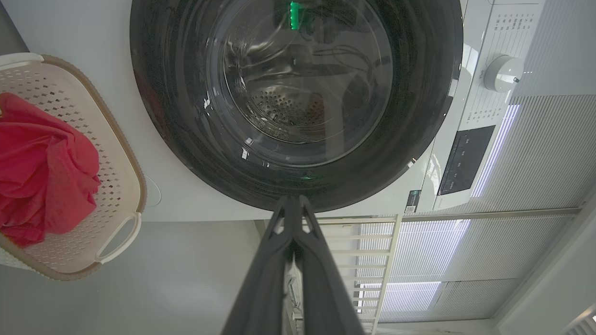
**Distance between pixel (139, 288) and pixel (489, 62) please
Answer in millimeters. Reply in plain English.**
The vector from pixel (139, 288) to pixel (489, 62) has a length of 975mm.

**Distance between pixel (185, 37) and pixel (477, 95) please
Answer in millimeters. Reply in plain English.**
The vector from pixel (185, 37) to pixel (477, 95) has a length of 492mm.

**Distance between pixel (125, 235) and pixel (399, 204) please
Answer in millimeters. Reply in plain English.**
The vector from pixel (125, 235) to pixel (399, 204) has a length of 591mm.

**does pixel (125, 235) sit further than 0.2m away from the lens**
yes

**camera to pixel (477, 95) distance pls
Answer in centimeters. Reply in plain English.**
The depth of pixel (477, 95) is 39.2cm.

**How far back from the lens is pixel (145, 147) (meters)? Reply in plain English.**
In camera coordinates, pixel (145, 147) has a depth of 0.474m.

